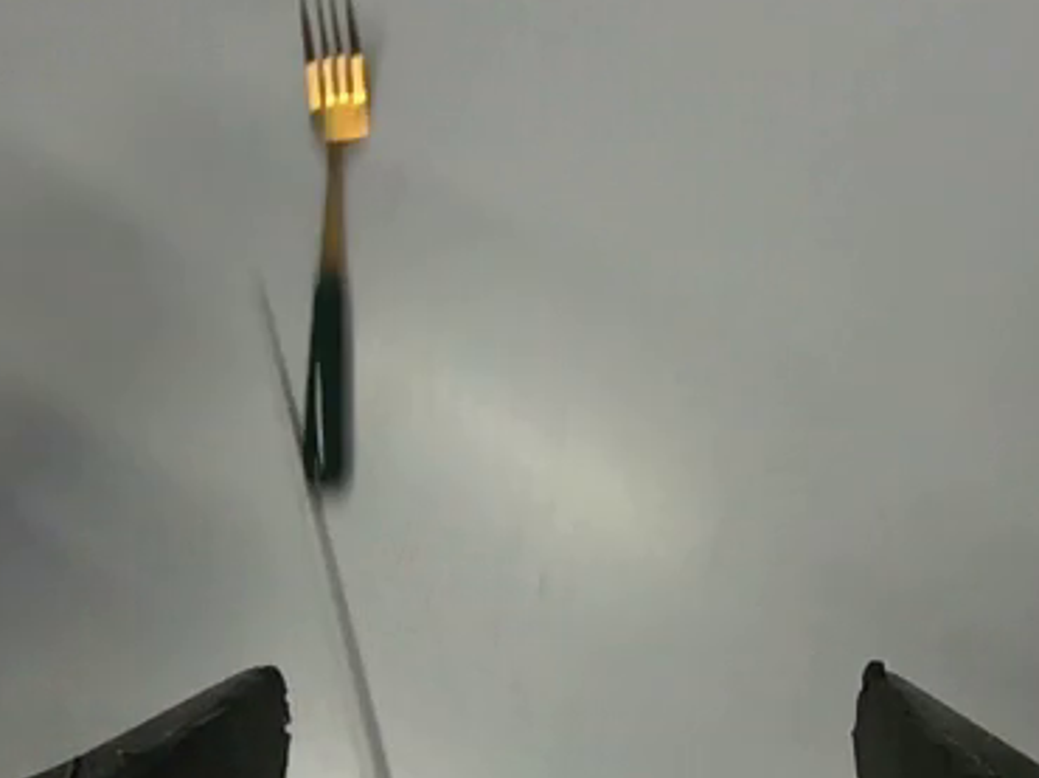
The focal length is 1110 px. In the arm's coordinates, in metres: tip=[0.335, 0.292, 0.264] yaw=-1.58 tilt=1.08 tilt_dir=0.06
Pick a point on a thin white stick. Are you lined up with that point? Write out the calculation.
Thin white stick: at (363, 717)
Where the gripper would land if lowered vertically: (689, 748)
Gap right in the image ~ -0.117 m
Gap up in the image ~ 0.011 m
Image right, in the arm's axes = (cos(yaw), sin(yaw)) = (cos(-1.58), sin(-1.58)) = (-0.009, -1.000)
Image up, in the arm's axes = (-sin(yaw), cos(yaw)) = (1.000, -0.009)
Move = gap right * image right + gap up * image up = -0.117 * (-0.009, -1.000) + 0.011 * (1.000, -0.009) = (0.012, 0.117) m
New position = tip + move = (0.335, 0.292) + (0.012, 0.117) = (0.347, 0.409) m
Length of the move = sqrt(0.012**2 + 0.117**2) = 0.118 m
Lined up (within 0.02 m)? 0.118 >= 0.02, so no
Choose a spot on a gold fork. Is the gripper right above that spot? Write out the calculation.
Gold fork: at (338, 88)
Where the gripper would land if lowered vertically: (689, 748)
Gap right in the image ~ -0.133 m
Gap up in the image ~ 0.254 m
Image right, in the arm's axes = (cos(yaw), sin(yaw)) = (cos(-1.58), sin(-1.58)) = (-0.009, -1.000)
Image up, in the arm's axes = (-sin(yaw), cos(yaw)) = (1.000, -0.009)
Move = gap right * image right + gap up * image up = -0.133 * (-0.009, -1.000) + 0.254 * (1.000, -0.009) = (0.255, 0.131) m
New position = tip + move = (0.335, 0.292) + (0.255, 0.131) = (0.590, 0.423) m
Length of the move = sqrt(0.255**2 + 0.131**2) = 0.287 m
Lined up (within 0.02 m)? 0.287 >= 0.02, so no
